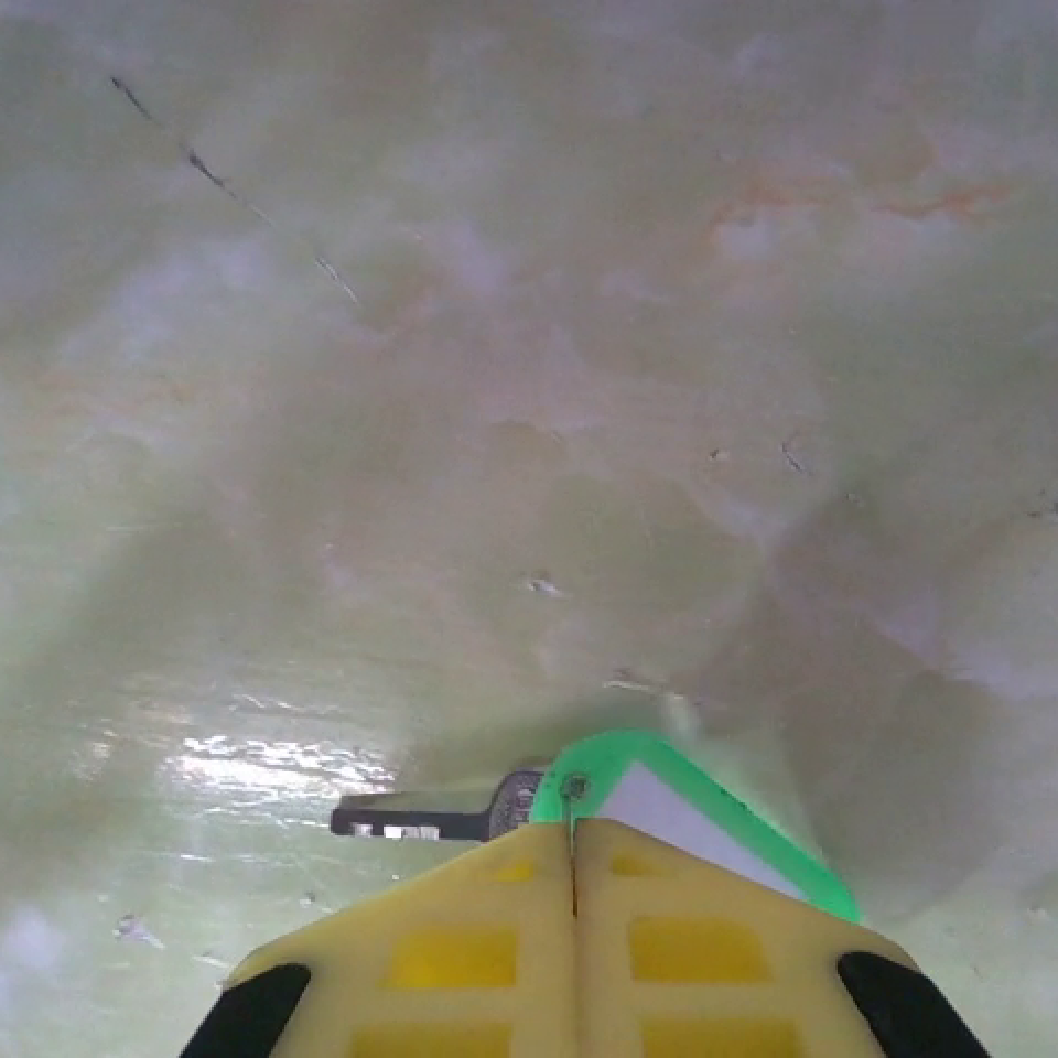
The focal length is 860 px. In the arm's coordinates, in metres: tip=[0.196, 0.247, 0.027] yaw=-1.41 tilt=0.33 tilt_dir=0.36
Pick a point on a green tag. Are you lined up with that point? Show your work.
Green tag: pixel (702, 812)
Spot straight below the gripper: (579, 814)
Error right in the image ~ 0.015 m
Error up in the image ~ 0.000 m
Image right, in the arm's axes = (cos(yaw), sin(yaw)) = (cos(-1.41), sin(-1.41)) = (0.160, -0.987)
Image up, in the arm's axes = (-sin(yaw), cos(yaw)) = (0.987, 0.160)
Move = error right * image right + error up * image up = 0.015 * (0.160, -0.987) + 0.000 * (0.987, 0.160) = (0.002, -0.015) m
Target = tip + move = (0.196, 0.247) + (0.002, -0.015) = (0.198, 0.232) m
Length of the move = sqrt(0.002**2 + (-0.015)**2) = 0.015 m
Lined up (within 0.02 m)? 0.015 < 0.02, so yes
